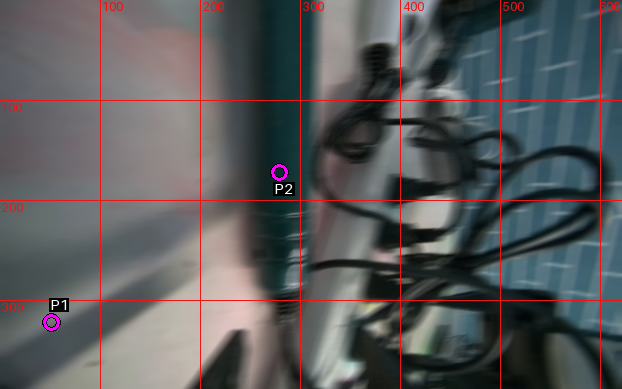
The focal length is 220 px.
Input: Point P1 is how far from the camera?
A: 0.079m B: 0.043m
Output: A
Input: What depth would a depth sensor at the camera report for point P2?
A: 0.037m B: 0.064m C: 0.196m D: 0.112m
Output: D
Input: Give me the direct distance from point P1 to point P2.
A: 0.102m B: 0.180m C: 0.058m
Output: A
